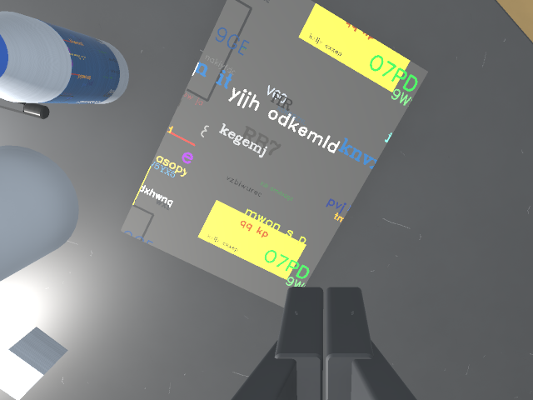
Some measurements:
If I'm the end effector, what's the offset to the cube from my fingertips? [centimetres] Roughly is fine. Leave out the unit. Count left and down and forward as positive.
+23, +14, +16

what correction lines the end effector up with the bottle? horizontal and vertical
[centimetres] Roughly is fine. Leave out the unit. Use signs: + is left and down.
+15, -8

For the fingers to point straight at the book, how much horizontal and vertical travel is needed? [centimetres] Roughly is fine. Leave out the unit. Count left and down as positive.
+4, -2

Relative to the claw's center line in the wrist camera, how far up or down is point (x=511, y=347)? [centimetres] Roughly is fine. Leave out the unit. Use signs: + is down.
+16

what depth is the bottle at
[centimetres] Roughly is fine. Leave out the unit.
21

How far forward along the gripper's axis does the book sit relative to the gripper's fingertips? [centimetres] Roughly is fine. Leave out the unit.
20

